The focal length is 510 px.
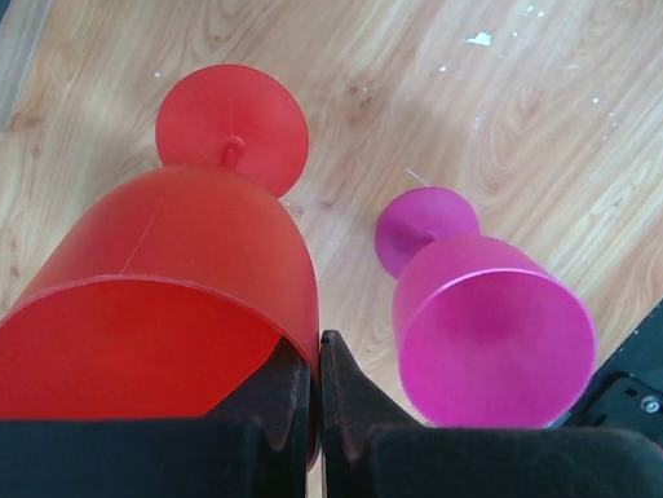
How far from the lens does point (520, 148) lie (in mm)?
345

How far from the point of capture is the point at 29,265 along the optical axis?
371 millimetres

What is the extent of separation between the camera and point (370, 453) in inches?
1.40

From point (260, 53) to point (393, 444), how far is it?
325 mm

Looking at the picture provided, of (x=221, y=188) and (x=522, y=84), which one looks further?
(x=522, y=84)

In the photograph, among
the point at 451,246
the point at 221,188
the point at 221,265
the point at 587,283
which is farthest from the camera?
the point at 587,283

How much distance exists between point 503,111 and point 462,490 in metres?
0.340

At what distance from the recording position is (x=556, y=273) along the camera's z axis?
37.6cm

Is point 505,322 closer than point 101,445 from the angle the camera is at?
No

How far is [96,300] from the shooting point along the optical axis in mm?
150

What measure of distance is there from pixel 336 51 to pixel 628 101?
0.633ft

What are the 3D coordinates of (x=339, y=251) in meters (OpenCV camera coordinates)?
(0.005, 0.002, 0.370)

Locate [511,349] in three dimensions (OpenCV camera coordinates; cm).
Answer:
(9.0, 5.0, 25.2)

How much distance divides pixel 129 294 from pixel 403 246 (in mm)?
236

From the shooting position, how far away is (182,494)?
0.031 m

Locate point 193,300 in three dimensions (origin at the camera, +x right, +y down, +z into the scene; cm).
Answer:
(-4.7, 1.8, 17.0)

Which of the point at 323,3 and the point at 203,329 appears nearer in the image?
the point at 203,329

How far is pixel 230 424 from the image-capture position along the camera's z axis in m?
0.035

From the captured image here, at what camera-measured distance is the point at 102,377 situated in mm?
144

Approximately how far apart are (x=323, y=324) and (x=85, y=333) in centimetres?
25.5

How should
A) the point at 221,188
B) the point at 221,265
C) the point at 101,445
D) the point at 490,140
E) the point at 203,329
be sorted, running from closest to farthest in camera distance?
the point at 101,445 → the point at 221,265 → the point at 221,188 → the point at 203,329 → the point at 490,140

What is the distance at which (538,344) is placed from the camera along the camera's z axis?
0.239m

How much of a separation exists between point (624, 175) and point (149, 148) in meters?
0.326
